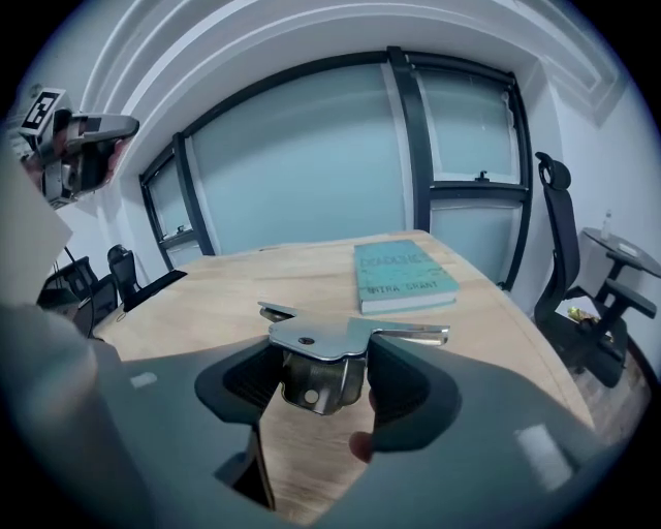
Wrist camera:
- In three-dimensional space, how far apart are the book near (403, 274) and the wooden table near (227, 294) (cm)? Number only.
= 42.3
- Work out how far the wooden table near (227, 294) is from the camera's viewpoint. [cm] Number only.
= 36.8
- Of the two, the clip near (346, 336) and the book near (403, 274), which one is farther back?
= book
